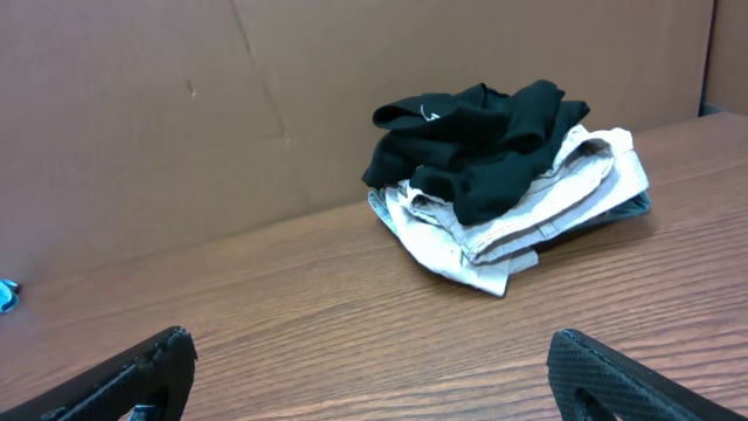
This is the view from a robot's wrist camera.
sideways offset of the black garment at pixel <486, 144> from fingertips: 4.6 in to the right.
lens-to-black garment at pixel <486, 144> distance: 15.4 in.
